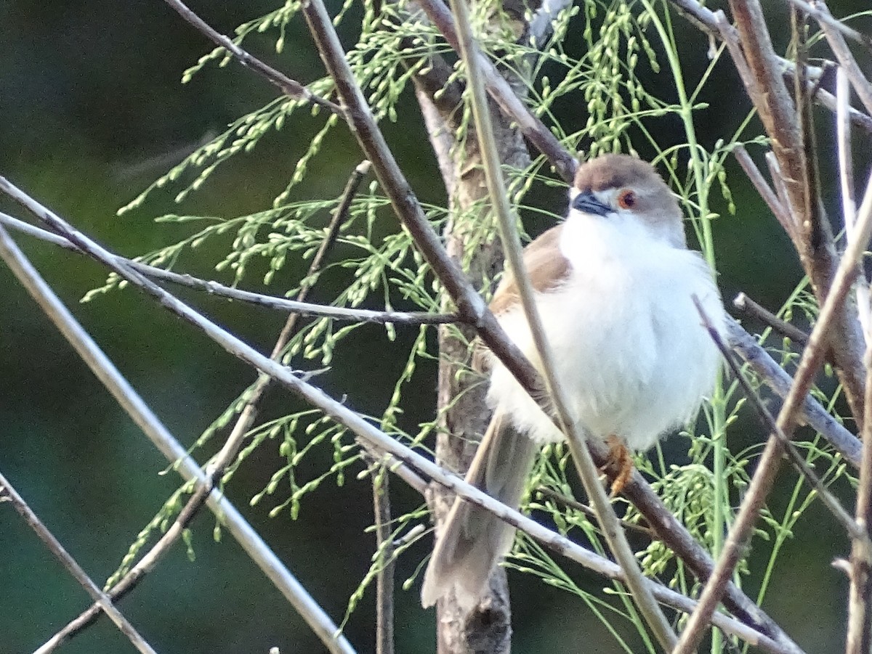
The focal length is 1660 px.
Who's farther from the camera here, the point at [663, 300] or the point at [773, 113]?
point at [663, 300]
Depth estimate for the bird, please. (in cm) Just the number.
52.5
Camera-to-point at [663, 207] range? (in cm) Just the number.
59.1
